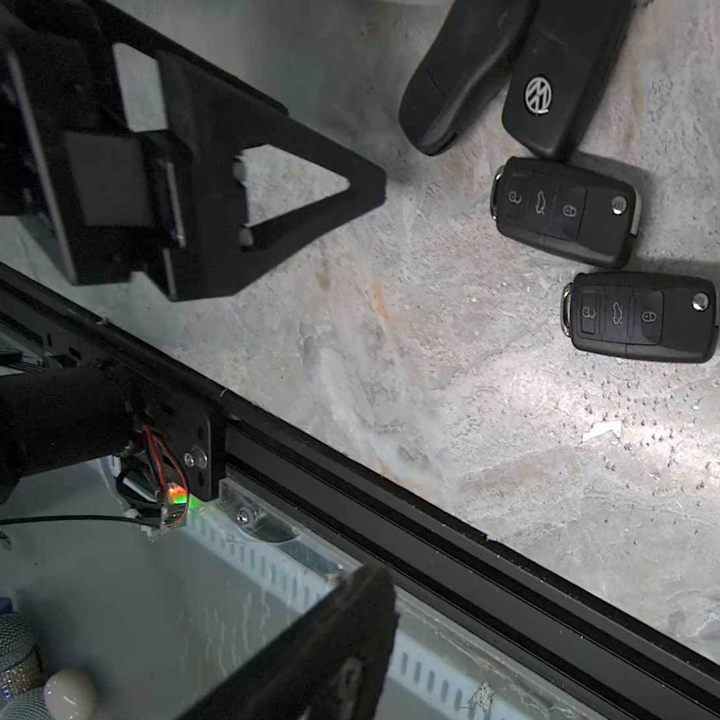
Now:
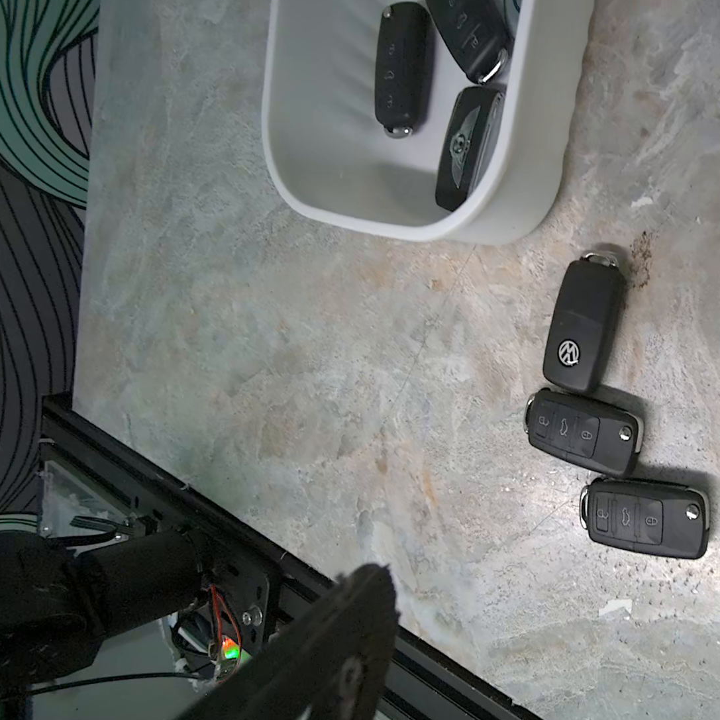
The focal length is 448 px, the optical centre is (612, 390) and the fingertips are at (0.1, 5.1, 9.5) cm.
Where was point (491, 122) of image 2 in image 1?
out of view
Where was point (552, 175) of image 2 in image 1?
out of view
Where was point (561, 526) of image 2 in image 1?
[539, 341]
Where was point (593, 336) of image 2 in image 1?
[574, 79]
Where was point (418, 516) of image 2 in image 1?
[371, 339]
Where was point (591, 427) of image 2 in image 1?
[575, 200]
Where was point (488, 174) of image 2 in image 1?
out of view
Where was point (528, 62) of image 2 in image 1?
out of view
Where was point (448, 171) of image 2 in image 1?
out of view
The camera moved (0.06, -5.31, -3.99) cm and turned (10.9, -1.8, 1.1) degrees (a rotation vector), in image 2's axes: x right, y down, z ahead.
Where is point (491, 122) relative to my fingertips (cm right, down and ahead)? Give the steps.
In image 1: out of view, so can't triangulate
Depth by eye ≈ 25.9 cm
Right of the camera ≈ -7.0 cm
Down from the camera ≈ -14.4 cm
From the fingertips = (right, down, depth) − fingertips = (-7.0, -14.4, 25.9) − (0.1, 5.1, 9.5) = (-7.1, -19.5, 16.4) cm
Between the fingers? no
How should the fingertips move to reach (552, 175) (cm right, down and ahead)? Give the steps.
In image 1: out of view, so can't triangulate
Depth by eye ≈ 24.3 cm
Right of the camera ≈ -3.3 cm
Down from the camera ≈ -10.9 cm
From the fingertips = (right, down, depth) − fingertips = (-3.3, -10.9, 24.3) − (0.1, 5.1, 9.5) = (-3.4, -16.0, 14.8) cm
Between the fingers? no
